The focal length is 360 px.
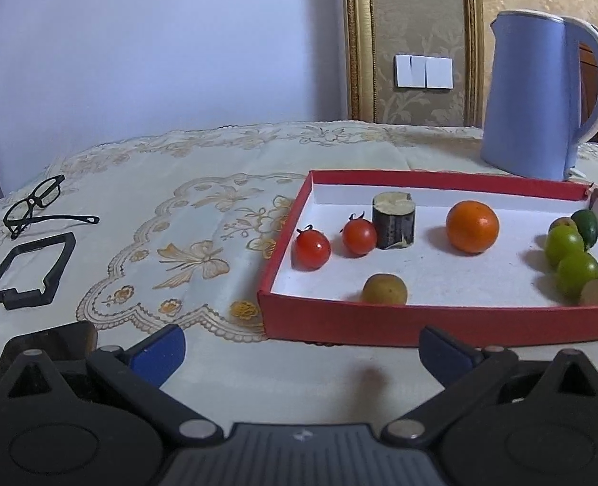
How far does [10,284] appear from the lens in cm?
25.5

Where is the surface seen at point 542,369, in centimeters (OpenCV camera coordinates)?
(6.7, 3.5, 7.7)

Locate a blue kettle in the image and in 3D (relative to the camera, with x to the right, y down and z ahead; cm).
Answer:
(546,92), at (31.7, -19.2, 34.3)

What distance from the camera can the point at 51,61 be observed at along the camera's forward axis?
78.5 centimetres

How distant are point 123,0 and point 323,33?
0.590 m

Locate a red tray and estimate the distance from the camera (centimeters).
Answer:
[456, 323], 16.6 centimeters

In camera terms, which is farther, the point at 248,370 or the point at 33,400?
the point at 248,370

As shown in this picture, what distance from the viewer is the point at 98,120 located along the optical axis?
35.55 inches

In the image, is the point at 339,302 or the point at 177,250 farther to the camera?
the point at 177,250

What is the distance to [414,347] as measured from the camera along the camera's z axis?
18.3 centimetres

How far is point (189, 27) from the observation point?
2.682 ft

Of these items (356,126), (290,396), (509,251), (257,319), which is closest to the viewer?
(290,396)

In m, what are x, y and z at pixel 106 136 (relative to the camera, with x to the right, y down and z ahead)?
(-0.583, -0.321, 0.929)

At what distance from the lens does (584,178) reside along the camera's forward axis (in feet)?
1.244

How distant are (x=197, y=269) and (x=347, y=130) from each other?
45.6 centimetres

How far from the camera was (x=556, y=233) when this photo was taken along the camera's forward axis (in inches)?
9.03

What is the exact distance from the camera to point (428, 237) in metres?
0.280

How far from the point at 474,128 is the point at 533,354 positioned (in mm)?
601

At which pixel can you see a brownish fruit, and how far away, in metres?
[384,290], 0.195 metres

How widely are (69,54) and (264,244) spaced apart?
1.002 metres
